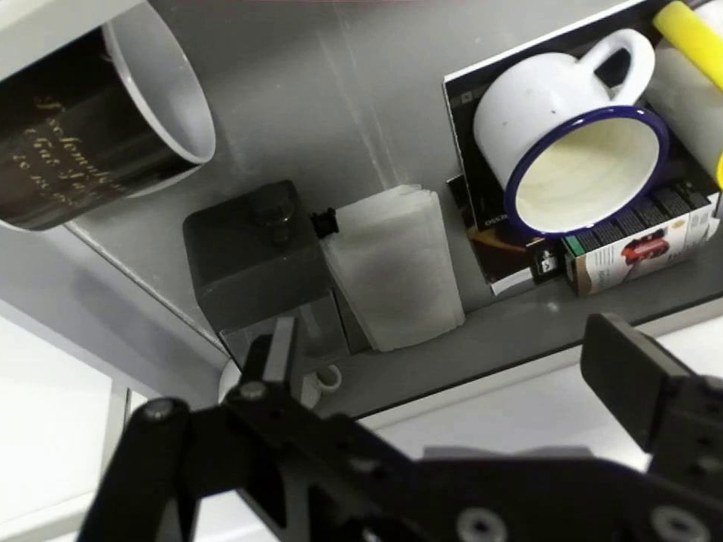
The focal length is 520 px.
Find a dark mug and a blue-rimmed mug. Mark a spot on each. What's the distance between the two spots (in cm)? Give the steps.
Dark mug: at (89, 130), depth: about 22.2 cm
Blue-rimmed mug: at (608, 134), depth: about 31.6 cm
Gap in the image plane: about 27.4 cm
Depth gap = 31.6 - 22.2 = 9.4 cm
Total distance = sqrt(gap in the image plane^2 + depth gap^2) = sqrt(27.4^2 + 9.4^2) = 29.0 cm
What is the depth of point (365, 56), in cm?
30.6
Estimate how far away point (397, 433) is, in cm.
31.5
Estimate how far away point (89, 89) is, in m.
0.214
